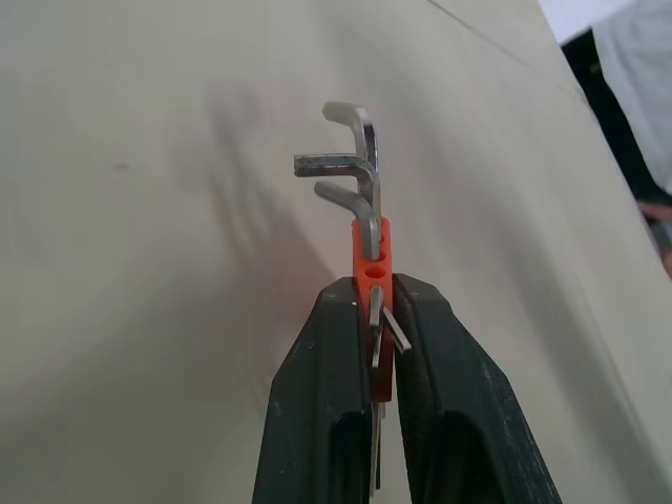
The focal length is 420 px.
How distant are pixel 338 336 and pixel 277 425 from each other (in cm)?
1.8

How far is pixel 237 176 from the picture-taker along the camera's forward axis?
4.66 inches

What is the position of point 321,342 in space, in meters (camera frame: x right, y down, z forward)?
(-0.002, 0.015, 0.070)

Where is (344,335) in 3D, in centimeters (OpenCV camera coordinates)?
(0.2, 1.4, 7.2)

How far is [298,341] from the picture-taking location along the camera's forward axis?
0.240ft

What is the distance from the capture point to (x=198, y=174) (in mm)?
111

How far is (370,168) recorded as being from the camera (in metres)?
0.091

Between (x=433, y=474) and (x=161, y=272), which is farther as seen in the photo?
(x=161, y=272)

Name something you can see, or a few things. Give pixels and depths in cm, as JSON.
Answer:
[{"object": "holder", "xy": [373, 253], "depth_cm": 9.1}]

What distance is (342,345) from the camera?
2.73 inches

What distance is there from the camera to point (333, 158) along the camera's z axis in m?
0.092

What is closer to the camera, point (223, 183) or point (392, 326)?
point (392, 326)

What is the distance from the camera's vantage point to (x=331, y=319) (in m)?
0.075

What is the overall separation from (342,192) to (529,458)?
0.203ft

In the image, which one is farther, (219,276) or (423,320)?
(219,276)

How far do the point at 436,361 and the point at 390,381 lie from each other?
21mm

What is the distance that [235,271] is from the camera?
10.8cm

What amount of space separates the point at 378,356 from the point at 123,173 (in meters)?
0.073
